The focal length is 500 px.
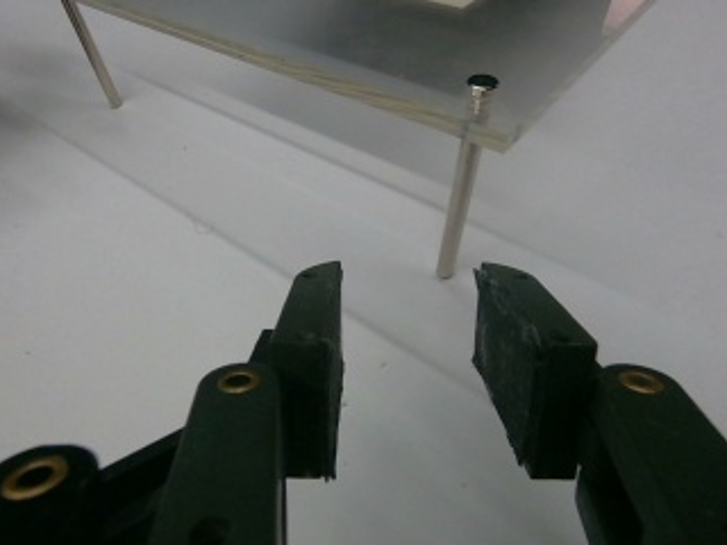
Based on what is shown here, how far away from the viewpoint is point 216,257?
194 millimetres

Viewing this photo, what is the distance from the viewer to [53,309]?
0.192 m

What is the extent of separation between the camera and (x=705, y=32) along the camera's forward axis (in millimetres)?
221

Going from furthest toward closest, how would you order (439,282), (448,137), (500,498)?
(448,137) > (439,282) > (500,498)

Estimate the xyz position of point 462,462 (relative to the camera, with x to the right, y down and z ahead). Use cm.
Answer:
(2.8, 5.3, 13.7)

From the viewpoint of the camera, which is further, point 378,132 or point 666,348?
point 378,132

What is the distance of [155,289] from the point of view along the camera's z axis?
19.0cm

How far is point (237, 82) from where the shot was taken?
10.21 inches

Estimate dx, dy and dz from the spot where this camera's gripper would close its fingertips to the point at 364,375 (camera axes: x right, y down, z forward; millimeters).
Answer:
(-10, 26, 44)

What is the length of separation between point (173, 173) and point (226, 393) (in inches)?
7.27

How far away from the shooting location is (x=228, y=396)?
0.215ft

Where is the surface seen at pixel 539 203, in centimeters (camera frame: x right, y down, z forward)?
(6.6, -2.6, 18.4)

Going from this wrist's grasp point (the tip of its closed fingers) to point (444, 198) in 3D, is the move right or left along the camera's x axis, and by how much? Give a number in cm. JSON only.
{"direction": "right", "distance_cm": 2.1}

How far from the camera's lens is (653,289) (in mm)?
157

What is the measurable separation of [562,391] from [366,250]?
11.8 centimetres

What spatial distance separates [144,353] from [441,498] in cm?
11.2

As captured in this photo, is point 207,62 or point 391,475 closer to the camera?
point 391,475

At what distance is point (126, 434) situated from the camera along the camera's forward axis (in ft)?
0.518

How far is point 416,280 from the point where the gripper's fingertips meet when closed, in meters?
0.061

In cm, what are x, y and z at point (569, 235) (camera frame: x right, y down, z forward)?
(7.3, -1.3, 17.4)

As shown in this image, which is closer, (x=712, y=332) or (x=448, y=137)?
(x=712, y=332)

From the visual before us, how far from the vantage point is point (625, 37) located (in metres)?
0.228

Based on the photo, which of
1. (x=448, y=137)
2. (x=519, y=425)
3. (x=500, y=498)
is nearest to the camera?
(x=519, y=425)

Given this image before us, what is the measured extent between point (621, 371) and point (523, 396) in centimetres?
1.5

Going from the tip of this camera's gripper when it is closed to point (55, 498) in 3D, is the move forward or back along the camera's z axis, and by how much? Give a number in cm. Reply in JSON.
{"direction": "back", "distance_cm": 5.9}

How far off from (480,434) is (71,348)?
0.147 metres
